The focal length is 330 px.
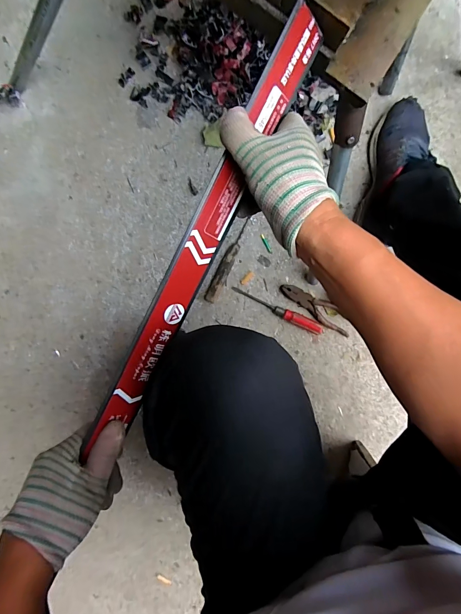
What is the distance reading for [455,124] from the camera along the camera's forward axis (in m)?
0.68

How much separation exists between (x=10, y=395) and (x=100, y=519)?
333 millimetres

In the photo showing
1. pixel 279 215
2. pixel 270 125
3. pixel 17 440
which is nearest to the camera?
pixel 279 215

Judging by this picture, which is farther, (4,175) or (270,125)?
(4,175)

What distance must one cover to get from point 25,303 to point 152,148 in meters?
0.40

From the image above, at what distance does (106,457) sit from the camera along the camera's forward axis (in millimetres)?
331

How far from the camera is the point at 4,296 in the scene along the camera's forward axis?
65.8cm

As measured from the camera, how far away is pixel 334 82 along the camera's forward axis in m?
0.35

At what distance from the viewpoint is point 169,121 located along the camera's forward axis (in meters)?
0.65

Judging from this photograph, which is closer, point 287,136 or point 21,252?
point 287,136

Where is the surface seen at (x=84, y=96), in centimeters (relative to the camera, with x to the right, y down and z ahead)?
(-27.6, -39.9, 63.3)

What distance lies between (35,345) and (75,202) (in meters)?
0.30

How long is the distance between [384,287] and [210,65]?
591 millimetres

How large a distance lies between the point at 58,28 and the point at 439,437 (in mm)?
861

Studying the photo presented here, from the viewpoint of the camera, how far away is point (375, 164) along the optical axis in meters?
0.66

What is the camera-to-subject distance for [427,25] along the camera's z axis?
65.9 centimetres

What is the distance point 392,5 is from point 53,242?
0.62 metres

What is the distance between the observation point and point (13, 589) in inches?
10.79

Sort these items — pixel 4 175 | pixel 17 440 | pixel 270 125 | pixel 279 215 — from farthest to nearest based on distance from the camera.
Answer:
pixel 17 440 > pixel 4 175 > pixel 270 125 > pixel 279 215

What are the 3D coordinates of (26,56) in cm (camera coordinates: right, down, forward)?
(-32.2, -39.4, 52.7)

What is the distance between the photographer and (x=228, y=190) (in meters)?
0.32

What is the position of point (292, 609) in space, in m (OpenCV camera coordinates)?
(0.043, 0.210, 0.231)

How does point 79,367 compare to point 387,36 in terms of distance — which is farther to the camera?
point 79,367
